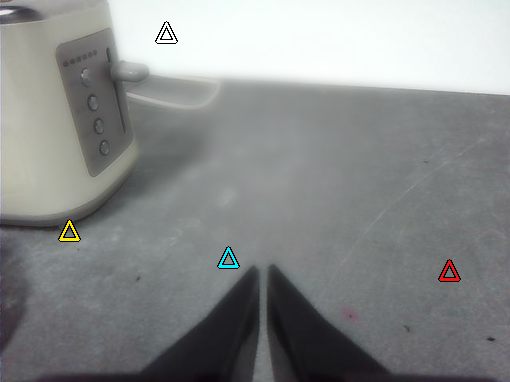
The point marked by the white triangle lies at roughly 69 centimetres from the camera.
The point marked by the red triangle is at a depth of 29 centimetres.
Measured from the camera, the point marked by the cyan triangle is 30 centimetres away.
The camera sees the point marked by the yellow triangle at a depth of 32 centimetres.
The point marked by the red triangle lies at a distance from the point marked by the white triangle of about 64 centimetres.
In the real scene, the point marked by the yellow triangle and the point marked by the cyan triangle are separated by 15 centimetres, point to point.
